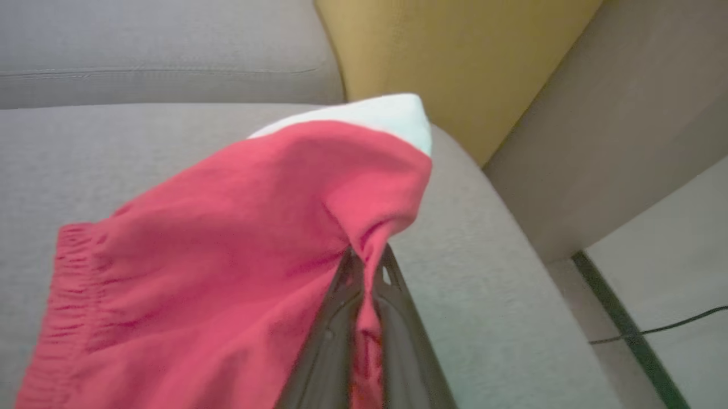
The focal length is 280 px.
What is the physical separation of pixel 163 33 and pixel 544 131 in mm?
596

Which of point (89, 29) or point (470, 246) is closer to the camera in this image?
point (470, 246)

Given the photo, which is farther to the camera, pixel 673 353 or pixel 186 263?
pixel 673 353

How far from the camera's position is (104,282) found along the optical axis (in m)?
0.131

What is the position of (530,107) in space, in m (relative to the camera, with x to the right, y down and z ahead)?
(0.295, -0.214, 0.490)

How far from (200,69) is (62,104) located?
166mm

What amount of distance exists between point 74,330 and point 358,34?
0.449 meters

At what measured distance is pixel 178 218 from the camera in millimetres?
131

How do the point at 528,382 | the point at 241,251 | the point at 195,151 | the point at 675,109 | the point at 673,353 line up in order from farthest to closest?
the point at 673,353, the point at 675,109, the point at 195,151, the point at 528,382, the point at 241,251

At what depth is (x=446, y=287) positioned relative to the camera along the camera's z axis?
197 mm

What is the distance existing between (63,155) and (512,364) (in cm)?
34.6

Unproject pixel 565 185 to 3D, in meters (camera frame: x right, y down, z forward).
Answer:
(0.341, -0.071, 0.468)

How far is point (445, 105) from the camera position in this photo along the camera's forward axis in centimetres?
41.8

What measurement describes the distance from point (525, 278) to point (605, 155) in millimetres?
327

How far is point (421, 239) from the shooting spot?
21.7 centimetres

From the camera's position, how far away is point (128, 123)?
23.1 cm

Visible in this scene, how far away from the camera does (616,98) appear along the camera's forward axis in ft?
1.215

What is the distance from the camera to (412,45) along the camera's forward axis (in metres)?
0.348

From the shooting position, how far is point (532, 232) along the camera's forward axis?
56.5 cm

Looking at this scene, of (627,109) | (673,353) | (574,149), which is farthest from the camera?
(673,353)

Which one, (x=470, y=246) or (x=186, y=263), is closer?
(x=186, y=263)

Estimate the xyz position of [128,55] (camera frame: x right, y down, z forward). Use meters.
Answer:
(-0.293, -0.213, 0.331)

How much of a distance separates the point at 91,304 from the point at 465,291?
0.214m
